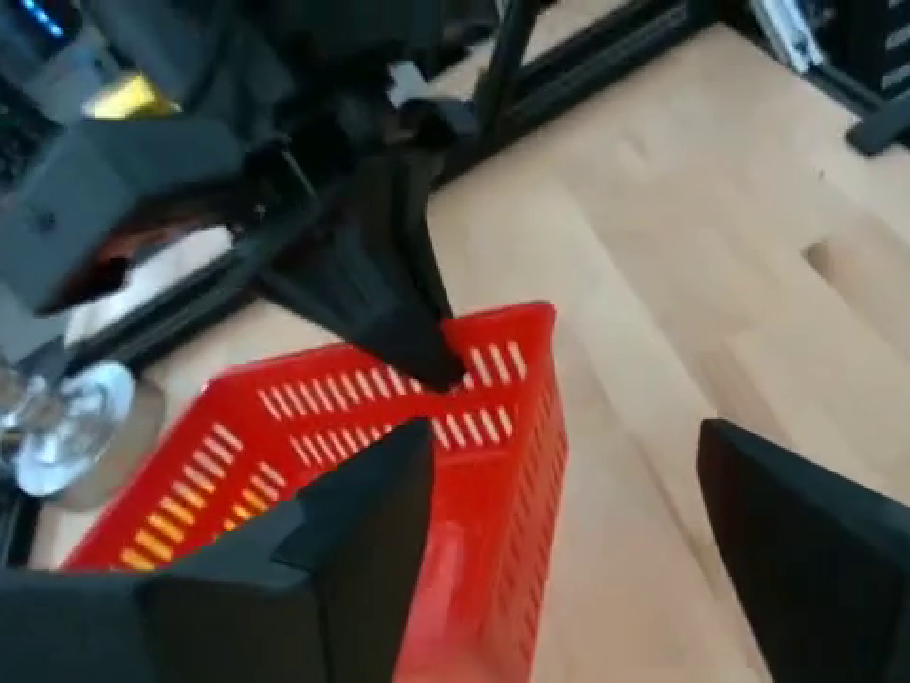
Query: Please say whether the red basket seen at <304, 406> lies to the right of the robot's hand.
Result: No
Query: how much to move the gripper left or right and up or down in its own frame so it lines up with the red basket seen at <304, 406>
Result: Left: 9.4 cm / down: 5.2 cm
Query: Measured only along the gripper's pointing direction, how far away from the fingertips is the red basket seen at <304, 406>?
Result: 12.9 cm
